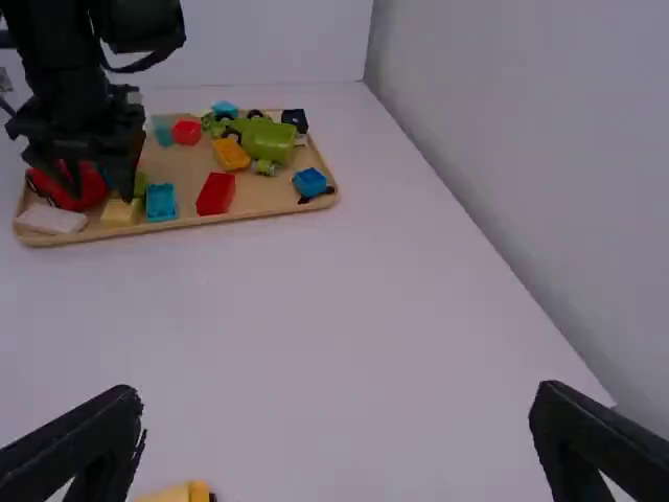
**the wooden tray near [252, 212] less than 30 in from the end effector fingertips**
yes

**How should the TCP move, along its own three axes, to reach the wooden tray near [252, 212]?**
left: 4.1 in / down: 3.9 in / forward: 15.9 in

